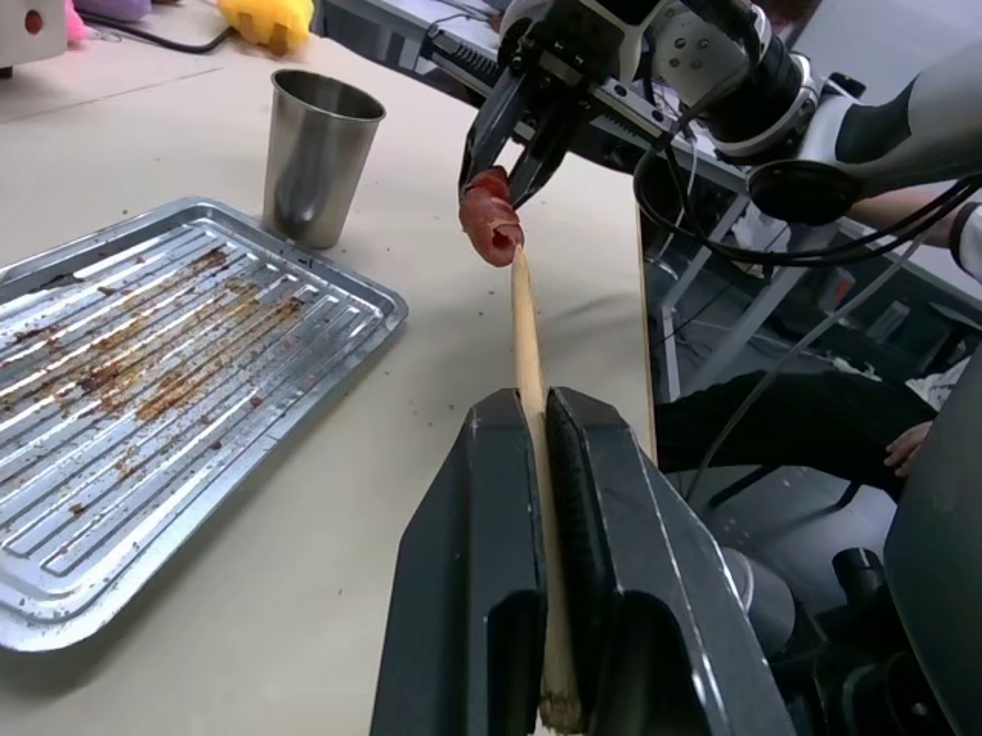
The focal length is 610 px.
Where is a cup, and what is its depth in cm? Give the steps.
Pixel: (319, 154)
Endpoints: (269, 144), (360, 178)
Apparent size = √((360 - 269)² + (178 - 144)²) = 97 px
Real size ≈ 5.1 cm
Depth = focal length × real size / apparent size = 610 × 5.1 / 97 = 32.1 cm
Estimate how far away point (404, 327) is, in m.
0.337
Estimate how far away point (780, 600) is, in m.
0.417
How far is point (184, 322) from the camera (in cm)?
27.3
